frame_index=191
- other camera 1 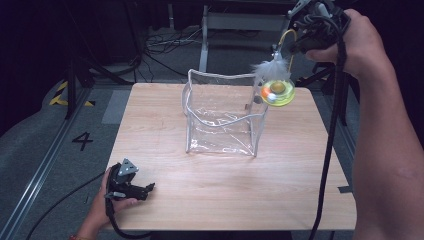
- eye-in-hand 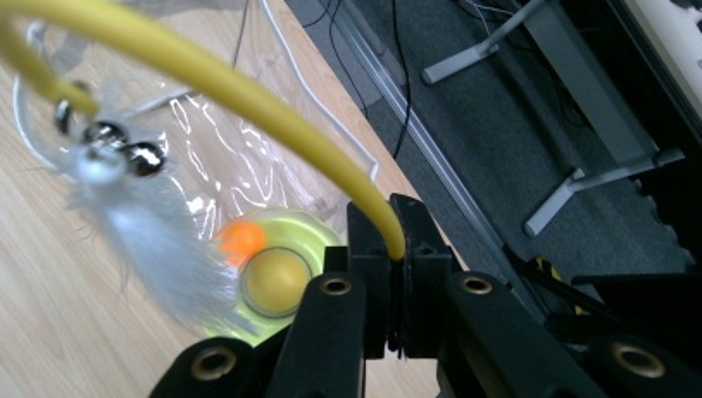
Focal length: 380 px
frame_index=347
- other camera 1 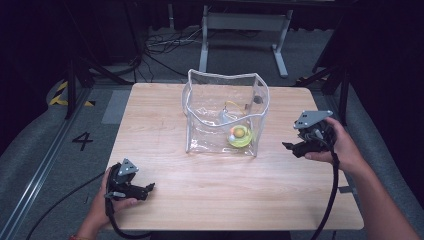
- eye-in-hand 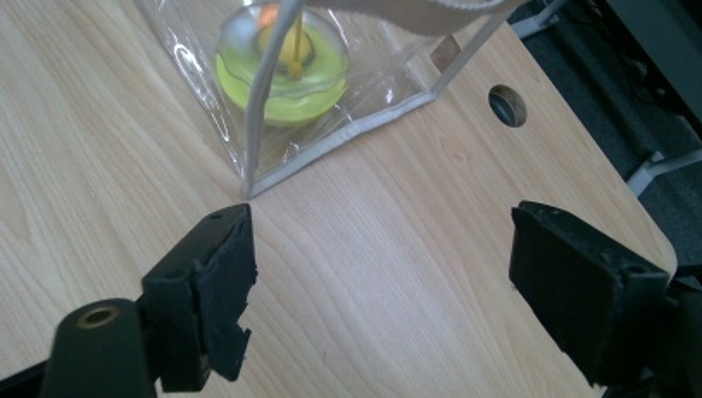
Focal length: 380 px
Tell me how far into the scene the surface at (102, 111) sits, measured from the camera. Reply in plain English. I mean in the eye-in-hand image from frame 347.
Its depth is about 24 cm.
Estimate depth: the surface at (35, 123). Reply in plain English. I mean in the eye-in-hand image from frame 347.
About 22 cm from the camera.
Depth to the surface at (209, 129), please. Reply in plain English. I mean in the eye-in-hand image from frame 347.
The surface at (209, 129) sits about 26 cm away.
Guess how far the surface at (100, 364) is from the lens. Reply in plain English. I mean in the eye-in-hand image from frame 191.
Somewhere near 39 cm.
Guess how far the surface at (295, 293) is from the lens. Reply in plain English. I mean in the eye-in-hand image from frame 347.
25 cm from the camera.
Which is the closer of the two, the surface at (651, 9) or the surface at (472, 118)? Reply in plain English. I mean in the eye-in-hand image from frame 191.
The surface at (651, 9), I think.
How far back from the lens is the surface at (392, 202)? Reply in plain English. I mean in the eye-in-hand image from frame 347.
The depth is 30 cm.
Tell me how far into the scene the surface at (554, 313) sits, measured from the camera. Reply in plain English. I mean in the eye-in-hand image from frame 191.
151 cm from the camera.
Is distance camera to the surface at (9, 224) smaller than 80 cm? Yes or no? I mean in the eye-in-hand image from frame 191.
Yes
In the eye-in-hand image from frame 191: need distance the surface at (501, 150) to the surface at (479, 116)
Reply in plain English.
Straight line: 17 cm.
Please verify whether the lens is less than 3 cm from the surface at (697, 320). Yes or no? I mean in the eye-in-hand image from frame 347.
No
